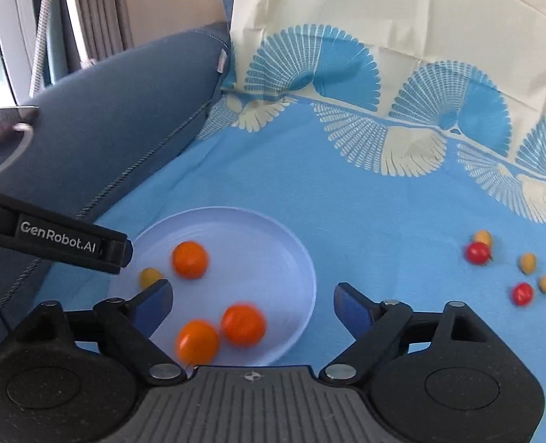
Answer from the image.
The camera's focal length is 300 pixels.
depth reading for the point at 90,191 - 31.5 cm
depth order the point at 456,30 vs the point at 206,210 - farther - the point at 456,30
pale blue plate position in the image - 296,251
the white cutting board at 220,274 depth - not visible
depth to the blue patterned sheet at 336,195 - 39.3 cm
